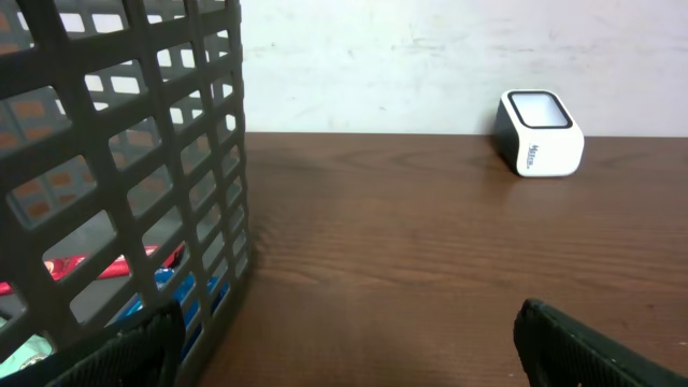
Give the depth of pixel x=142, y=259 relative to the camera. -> Approx. 15.8 cm.
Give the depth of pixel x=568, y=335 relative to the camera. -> Approx. 7.3 cm.
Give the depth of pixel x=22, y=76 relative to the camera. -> Approx. 9.5 cm.
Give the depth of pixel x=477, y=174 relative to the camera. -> Approx. 49.0 cm.
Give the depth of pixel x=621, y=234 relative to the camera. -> Approx. 37.6 cm.
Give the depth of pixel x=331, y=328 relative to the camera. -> Approx. 28.5 cm.
